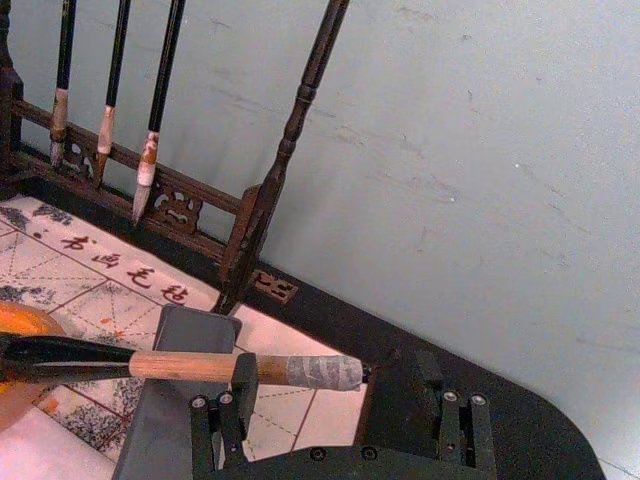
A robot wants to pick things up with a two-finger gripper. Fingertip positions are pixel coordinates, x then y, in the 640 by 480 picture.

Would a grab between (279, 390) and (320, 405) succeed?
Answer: No

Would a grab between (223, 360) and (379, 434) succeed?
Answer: Yes

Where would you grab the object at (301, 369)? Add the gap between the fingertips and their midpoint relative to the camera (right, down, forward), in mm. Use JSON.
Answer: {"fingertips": [[254, 346], [358, 463]], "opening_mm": 73, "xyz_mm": [-8, 74, 183]}

